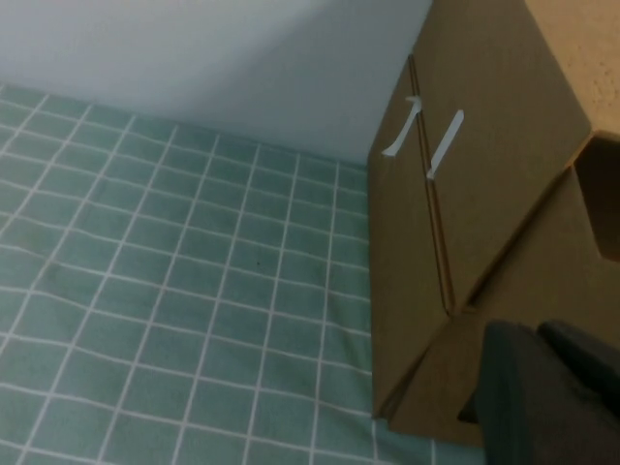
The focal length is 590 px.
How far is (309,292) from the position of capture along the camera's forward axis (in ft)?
1.784

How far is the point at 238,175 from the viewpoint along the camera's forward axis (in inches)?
25.33

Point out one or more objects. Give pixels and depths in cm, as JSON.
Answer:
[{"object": "pale wall", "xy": [242, 68], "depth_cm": 63.8}]

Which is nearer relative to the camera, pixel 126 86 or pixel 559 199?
pixel 559 199

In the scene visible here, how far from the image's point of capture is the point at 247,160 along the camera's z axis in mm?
667

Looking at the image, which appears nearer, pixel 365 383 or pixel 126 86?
pixel 365 383

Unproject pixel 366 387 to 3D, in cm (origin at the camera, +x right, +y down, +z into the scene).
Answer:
(5.2, 12.1, 48.3)

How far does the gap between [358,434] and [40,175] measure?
391mm

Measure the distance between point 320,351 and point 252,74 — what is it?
12.53 inches

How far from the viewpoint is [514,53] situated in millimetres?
330

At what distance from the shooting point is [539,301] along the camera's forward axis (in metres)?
0.270

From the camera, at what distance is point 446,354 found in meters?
0.368

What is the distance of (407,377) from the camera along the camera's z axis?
407 millimetres

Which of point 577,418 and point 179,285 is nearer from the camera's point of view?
point 577,418

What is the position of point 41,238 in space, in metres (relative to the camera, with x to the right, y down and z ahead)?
(-0.232, -0.001, 0.524)

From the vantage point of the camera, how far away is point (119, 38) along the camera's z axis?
0.629 metres

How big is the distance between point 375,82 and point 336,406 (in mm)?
348

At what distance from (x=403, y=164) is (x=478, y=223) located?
0.656 feet
